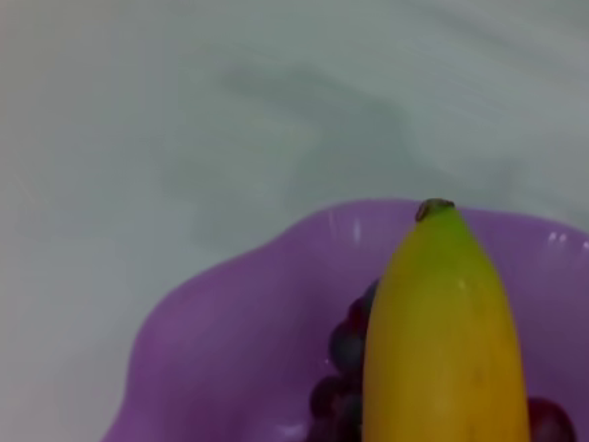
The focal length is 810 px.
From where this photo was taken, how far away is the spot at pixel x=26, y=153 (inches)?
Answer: I'd estimate 13.1 in.
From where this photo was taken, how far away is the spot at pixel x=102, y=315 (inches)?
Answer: I'd estimate 11.8 in.
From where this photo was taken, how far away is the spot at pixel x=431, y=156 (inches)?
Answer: I'd estimate 13.4 in.
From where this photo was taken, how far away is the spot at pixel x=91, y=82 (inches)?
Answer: I'd estimate 13.9 in.
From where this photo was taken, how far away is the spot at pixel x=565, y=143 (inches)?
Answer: I'd estimate 13.6 in.
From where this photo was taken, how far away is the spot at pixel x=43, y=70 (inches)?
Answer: I'd estimate 14.0 in.
